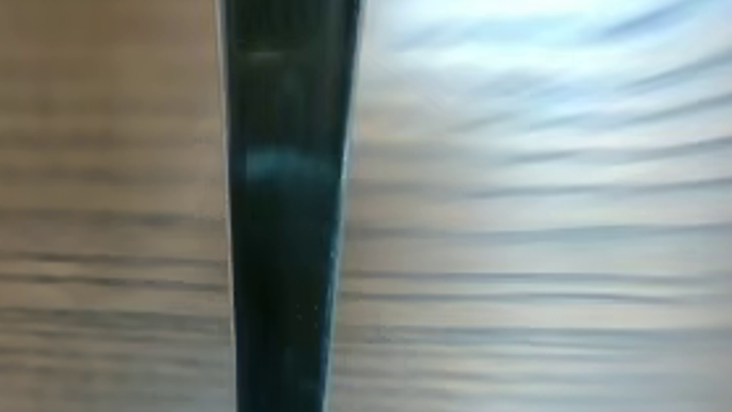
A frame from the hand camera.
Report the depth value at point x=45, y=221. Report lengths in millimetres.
132 millimetres

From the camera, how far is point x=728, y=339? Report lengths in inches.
5.8 inches

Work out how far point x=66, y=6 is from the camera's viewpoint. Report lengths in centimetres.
12.3 centimetres

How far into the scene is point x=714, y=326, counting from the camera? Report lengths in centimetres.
14.5 centimetres

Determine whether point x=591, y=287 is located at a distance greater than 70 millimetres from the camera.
yes

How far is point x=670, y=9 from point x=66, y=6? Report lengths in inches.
3.4 inches

